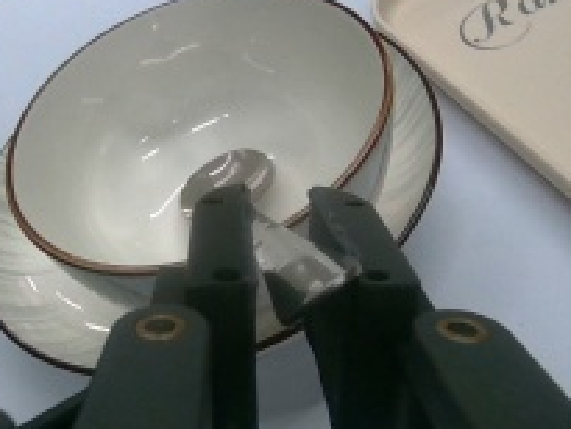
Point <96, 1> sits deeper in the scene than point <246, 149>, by 16.5 cm.
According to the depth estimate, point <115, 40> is 21.3 cm from the camera.
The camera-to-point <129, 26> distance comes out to 21.3 cm.
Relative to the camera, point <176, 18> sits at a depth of 21.5 cm.
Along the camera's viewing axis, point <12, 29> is 39.4 cm out.
